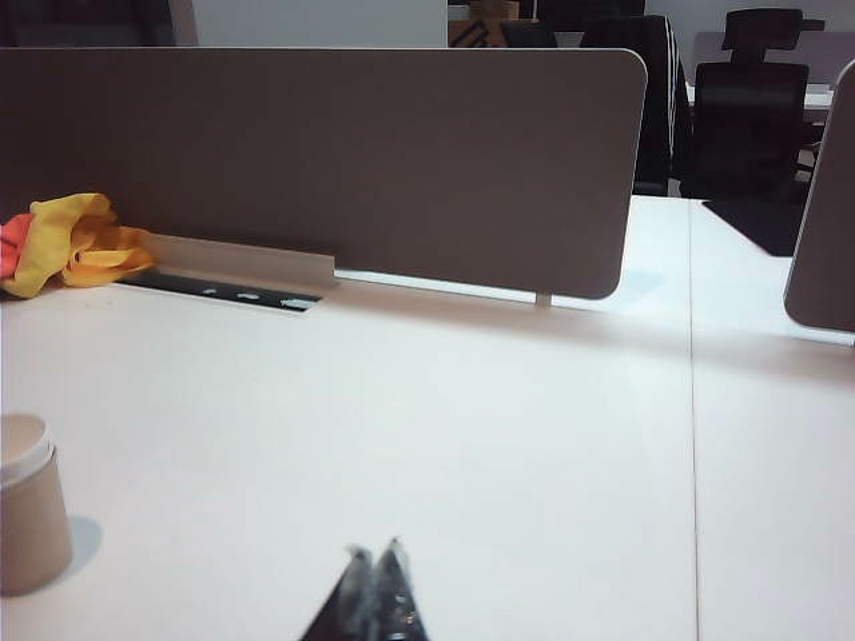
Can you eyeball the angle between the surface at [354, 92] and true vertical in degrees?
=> 1°
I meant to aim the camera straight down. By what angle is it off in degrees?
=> 65°
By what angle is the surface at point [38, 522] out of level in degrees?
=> 83°
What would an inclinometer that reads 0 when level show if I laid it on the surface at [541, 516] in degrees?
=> 0°
